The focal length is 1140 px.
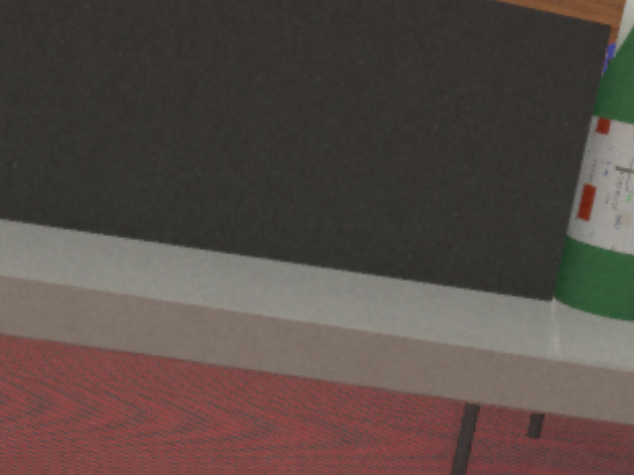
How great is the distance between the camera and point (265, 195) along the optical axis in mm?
642

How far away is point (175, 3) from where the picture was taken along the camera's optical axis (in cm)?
61.0

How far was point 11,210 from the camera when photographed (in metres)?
0.617

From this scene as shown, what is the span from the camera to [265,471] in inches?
78.04

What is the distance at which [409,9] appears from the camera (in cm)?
63.5

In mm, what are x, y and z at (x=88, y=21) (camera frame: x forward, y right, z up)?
(604, -122, 115)

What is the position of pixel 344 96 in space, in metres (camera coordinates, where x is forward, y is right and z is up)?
(0.638, 0.015, 0.080)

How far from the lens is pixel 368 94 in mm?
641

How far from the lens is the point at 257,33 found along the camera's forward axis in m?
0.622

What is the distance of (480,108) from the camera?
25.79 inches

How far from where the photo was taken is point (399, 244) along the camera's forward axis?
0.663 meters
